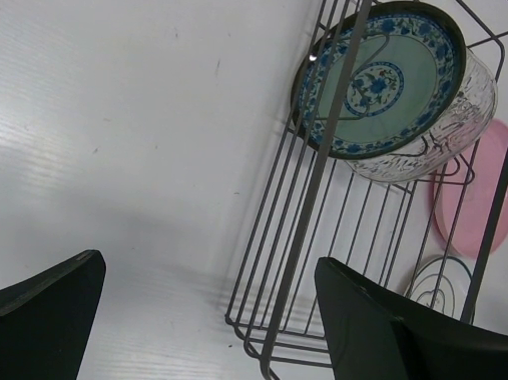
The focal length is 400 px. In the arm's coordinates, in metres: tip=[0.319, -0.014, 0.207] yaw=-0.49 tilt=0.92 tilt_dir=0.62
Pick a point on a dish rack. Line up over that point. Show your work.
Dish rack: pixel (340, 203)
Spot straight below the gripper: (96, 219)
Error right in the picture ≈ 0.268 m
Error up in the picture ≈ 0.007 m
Picture right, in the arm's axes = (cos(yaw), sin(yaw)) = (cos(-0.49), sin(-0.49)) = (0.882, -0.471)
Picture up, in the arm's axes = (-sin(yaw), cos(yaw)) = (0.471, 0.882)
Move = error right · picture right + error up · picture up = 0.268 · (0.882, -0.471) + 0.007 · (0.471, 0.882) = (0.240, -0.120) m
Target = tip + move = (0.319, -0.014) + (0.240, -0.120) = (0.559, -0.134) m
Length of the move = √(0.240² + (-0.120)²) = 0.268 m
Lined up already (within 0.02 m)? 0.268 ≥ 0.02, so no
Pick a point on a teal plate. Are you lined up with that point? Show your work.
Teal plate: pixel (411, 56)
Spot straight below the gripper: (96, 219)
Error right in the picture ≈ 0.245 m
Error up in the picture ≈ 0.140 m
Picture right, in the arm's axes = (cos(yaw), sin(yaw)) = (cos(-0.49), sin(-0.49)) = (0.882, -0.471)
Picture up, in the arm's axes = (-sin(yaw), cos(yaw)) = (0.471, 0.882)
Move = error right · picture right + error up · picture up = 0.245 · (0.882, -0.471) + 0.140 · (0.471, 0.882) = (0.282, 0.008) m
Target = tip + move = (0.319, -0.014) + (0.282, 0.008) = (0.601, -0.006) m
Length of the move = √(0.282² + 0.008²) = 0.282 m
Lined up (within 0.02 m)? 0.282 ≥ 0.02, so no
